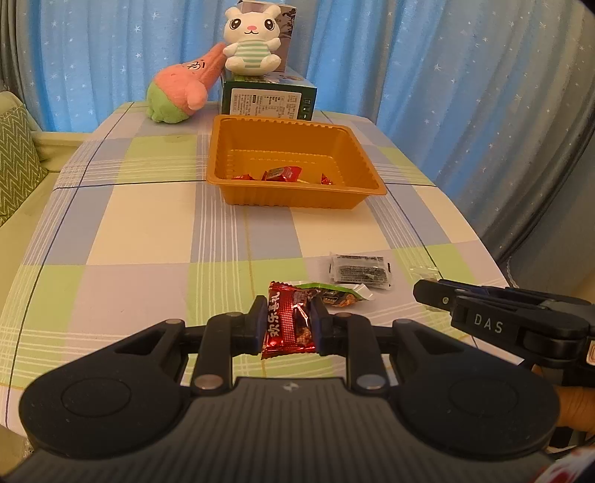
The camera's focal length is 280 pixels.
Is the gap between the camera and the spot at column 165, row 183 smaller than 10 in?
Nope.
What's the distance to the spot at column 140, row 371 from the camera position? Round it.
The camera is 2 in from the spot at column 140, row 371.
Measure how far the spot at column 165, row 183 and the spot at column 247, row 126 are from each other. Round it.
Best guess: 7 in.
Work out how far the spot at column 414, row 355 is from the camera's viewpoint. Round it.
Somewhere near 3 in.
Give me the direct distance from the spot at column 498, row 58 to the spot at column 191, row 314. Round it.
About 47 in, straight-line.
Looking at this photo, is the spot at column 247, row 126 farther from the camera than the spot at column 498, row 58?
Nope.
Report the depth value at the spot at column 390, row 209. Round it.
I'd estimate 19 in.
